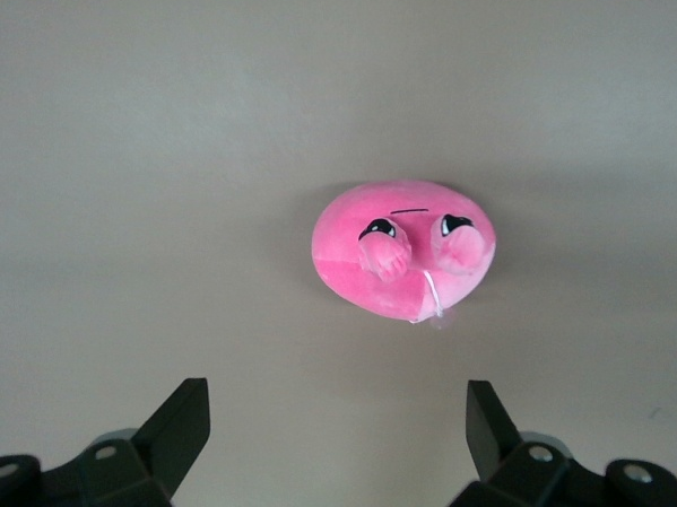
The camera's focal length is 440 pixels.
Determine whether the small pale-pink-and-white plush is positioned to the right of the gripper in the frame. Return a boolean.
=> True
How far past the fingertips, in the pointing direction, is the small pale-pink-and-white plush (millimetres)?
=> 194 mm.
